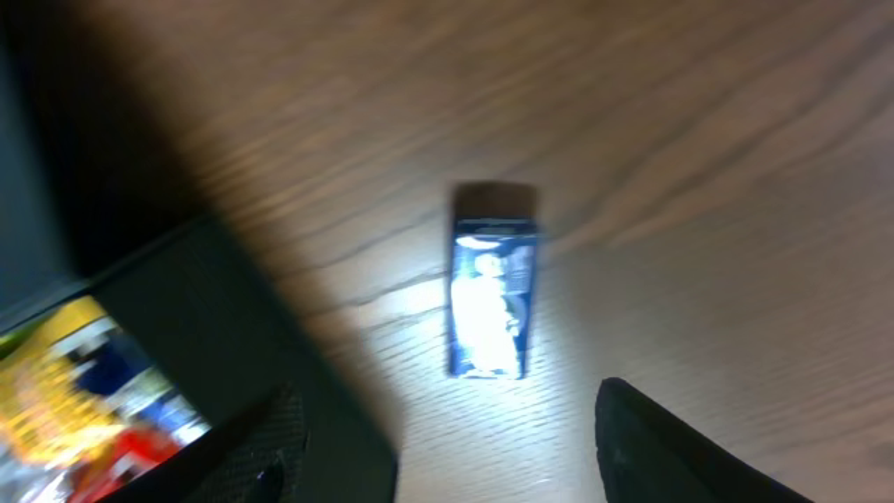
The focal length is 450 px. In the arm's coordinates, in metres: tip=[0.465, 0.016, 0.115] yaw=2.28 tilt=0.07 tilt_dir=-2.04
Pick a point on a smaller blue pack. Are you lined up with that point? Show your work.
Smaller blue pack: pixel (495, 242)
Where the gripper would land: (450, 244)
Offset right in the image ≈ 0.019 m
Offset up in the image ≈ 0.001 m
Image right, in the arm's axes = (cos(yaw), sin(yaw)) = (cos(2.28), sin(2.28)) = (-0.651, 0.759)
Image up, in the arm's axes = (-sin(yaw), cos(yaw)) = (-0.759, -0.651)
Move = offset right · image right + offset up · image up = 0.019 · (-0.651, 0.759) + 0.001 · (-0.759, -0.651) = (-0.013, 0.014) m
Target = tip + move = (0.465, 0.016) + (-0.013, 0.014) = (0.452, 0.030) m
Distance to move = √((-0.013)² + 0.014²) = 0.019 m
Lined up (within 0.02 m)? 0.019 < 0.02, so yes
